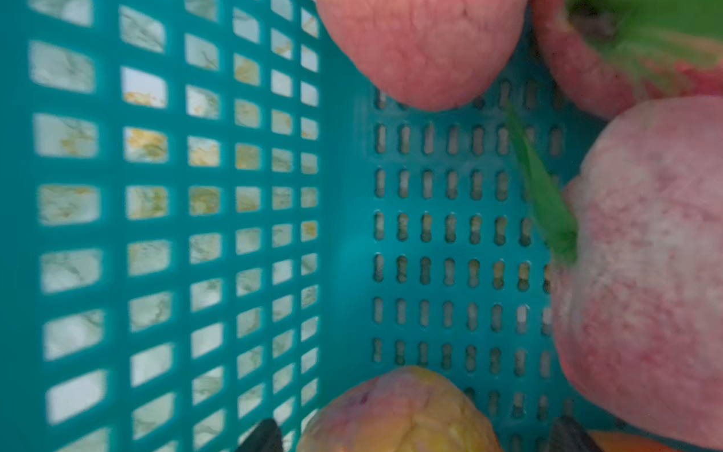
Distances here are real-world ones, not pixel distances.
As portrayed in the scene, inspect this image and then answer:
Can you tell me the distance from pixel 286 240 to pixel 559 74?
9.4cm

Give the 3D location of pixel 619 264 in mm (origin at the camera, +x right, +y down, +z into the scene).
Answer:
(53, 7, 73)

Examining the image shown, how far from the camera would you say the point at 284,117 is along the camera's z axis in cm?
12.1

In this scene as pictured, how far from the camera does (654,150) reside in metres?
0.07

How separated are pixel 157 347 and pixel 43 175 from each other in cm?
3.9

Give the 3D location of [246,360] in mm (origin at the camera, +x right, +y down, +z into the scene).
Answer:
(-31, 35, 114)

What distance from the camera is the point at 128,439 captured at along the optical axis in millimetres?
83

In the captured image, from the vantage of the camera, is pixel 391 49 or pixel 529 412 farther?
pixel 529 412

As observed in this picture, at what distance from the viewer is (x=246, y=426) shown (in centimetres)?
11.5

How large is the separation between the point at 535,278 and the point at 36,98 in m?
0.14

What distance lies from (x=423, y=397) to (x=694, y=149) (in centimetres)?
8.8

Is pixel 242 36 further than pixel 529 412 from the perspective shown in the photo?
No

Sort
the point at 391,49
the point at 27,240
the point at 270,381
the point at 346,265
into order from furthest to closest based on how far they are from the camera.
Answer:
the point at 346,265, the point at 270,381, the point at 391,49, the point at 27,240

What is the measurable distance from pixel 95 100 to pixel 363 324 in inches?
4.24

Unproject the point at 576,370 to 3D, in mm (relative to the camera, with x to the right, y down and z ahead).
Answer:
(51, 32, 86)

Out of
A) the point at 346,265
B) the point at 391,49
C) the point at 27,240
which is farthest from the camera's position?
the point at 346,265

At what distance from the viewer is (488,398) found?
144mm

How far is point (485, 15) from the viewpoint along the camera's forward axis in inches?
3.35

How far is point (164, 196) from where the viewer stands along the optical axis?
8.9 centimetres

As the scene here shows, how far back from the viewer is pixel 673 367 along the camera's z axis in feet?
0.22

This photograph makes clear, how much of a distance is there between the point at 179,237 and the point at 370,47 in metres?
0.06

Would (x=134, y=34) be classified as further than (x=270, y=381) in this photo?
No

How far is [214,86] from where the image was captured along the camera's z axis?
0.10 metres
